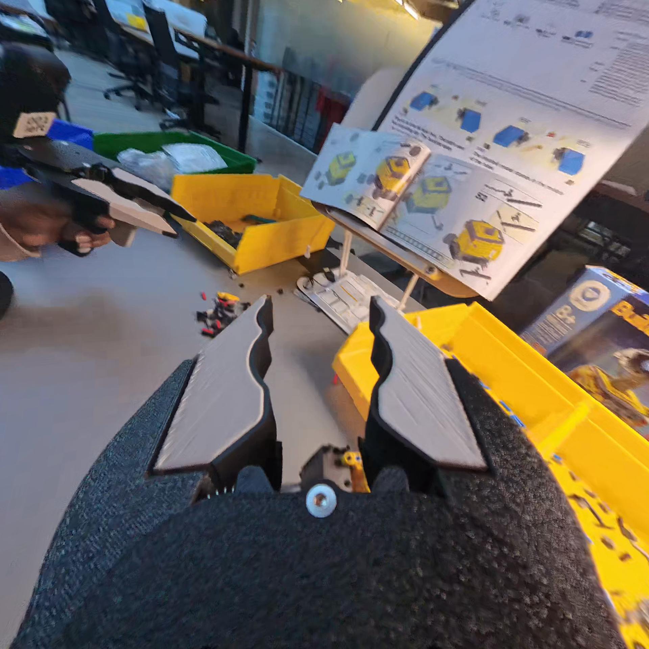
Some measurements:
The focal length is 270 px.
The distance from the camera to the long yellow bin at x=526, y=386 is 17 inches.
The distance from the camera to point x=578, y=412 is 14 inches.
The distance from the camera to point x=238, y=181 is 24 inches.
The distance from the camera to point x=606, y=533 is 13 inches.
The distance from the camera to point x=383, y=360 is 4 inches.
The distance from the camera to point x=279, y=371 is 15 inches.
